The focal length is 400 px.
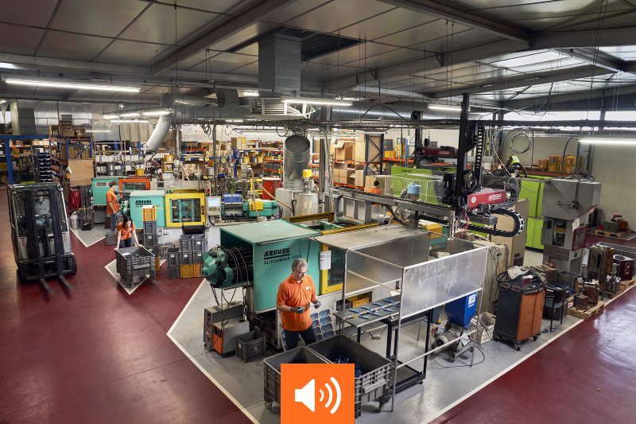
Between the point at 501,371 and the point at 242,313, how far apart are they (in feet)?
13.3

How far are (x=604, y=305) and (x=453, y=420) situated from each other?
18.4ft

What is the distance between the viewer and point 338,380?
4199 millimetres

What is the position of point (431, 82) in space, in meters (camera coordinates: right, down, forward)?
(3.40, -3.89, 12.09)

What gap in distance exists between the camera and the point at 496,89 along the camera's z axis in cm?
1167

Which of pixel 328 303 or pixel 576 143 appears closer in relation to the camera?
pixel 328 303

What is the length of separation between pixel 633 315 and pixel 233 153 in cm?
1623

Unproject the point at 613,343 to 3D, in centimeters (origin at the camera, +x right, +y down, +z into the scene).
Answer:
(507, 225, 691)

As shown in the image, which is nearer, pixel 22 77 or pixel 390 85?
pixel 22 77

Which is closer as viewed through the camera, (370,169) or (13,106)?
(370,169)

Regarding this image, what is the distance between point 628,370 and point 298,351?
199 inches

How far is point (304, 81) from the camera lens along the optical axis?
38.1ft

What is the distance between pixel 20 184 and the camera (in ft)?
30.3

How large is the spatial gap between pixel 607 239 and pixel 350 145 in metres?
9.74

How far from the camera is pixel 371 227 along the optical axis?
6.50 m

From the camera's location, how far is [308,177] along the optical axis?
9180 millimetres

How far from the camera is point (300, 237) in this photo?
20.0 feet

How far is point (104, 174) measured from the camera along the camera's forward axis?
55.9ft

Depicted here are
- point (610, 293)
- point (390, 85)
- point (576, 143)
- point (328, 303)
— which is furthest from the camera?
point (576, 143)

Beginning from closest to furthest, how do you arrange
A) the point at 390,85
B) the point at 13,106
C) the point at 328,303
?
the point at 328,303, the point at 390,85, the point at 13,106

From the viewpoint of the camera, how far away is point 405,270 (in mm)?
4918

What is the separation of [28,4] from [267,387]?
20.1 feet

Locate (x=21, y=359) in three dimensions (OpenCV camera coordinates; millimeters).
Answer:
(-4409, 2196, 5980)
